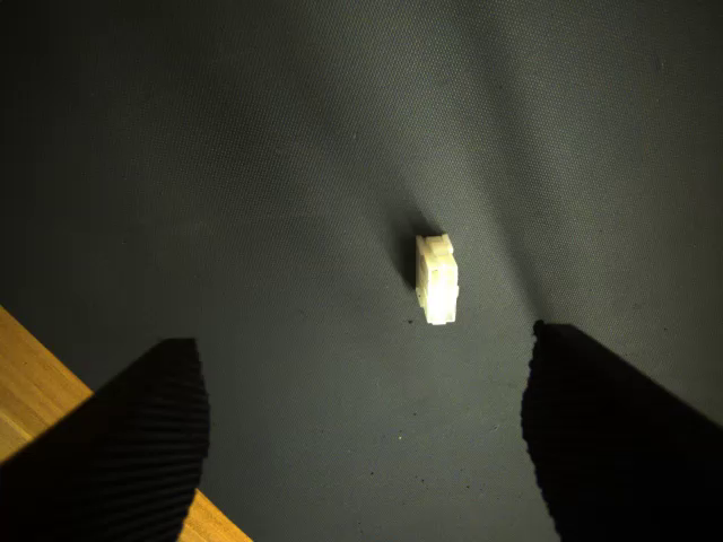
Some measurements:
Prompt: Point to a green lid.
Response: I don't see any green lid in this image.

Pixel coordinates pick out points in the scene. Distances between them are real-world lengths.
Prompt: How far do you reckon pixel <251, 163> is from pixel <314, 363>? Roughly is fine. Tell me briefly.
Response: Estimated: 8 cm.

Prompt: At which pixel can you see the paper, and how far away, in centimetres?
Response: No paper in view, so I can't say.

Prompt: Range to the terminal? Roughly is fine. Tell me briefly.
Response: 21 cm from the camera.

